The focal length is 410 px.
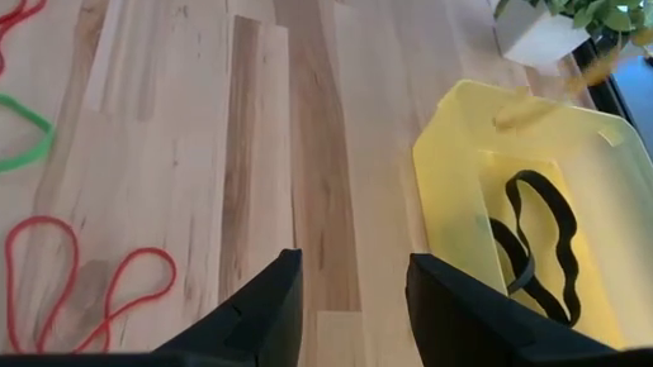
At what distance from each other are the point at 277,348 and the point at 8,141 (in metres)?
0.230

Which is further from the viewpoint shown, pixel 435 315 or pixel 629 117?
pixel 629 117

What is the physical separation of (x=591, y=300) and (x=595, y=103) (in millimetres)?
247

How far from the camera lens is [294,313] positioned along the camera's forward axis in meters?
0.087

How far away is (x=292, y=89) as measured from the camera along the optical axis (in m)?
0.313

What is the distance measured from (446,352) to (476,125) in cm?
27.3

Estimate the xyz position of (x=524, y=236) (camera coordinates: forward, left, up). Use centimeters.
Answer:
(31.3, -15.1, -4.0)

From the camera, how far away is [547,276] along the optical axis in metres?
0.317

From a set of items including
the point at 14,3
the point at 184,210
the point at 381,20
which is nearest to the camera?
the point at 184,210

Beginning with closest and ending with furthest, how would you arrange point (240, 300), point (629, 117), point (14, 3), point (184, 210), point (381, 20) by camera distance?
point (240, 300)
point (184, 210)
point (14, 3)
point (381, 20)
point (629, 117)

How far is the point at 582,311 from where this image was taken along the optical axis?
315 millimetres

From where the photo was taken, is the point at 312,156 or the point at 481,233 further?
the point at 312,156

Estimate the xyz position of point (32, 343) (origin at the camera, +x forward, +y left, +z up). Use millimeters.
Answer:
(185, 136, -74)

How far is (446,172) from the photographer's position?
0.927 ft

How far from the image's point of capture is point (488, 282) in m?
0.231

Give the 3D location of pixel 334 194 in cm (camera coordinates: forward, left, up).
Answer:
(28.4, -0.5, -0.8)

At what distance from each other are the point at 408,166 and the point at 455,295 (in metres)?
0.251

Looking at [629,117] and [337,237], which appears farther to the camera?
[629,117]

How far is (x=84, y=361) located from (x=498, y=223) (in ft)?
1.041

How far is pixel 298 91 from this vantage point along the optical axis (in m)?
0.314

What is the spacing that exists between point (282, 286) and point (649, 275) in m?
0.366

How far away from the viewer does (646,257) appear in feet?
1.079

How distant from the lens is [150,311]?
0.686 feet
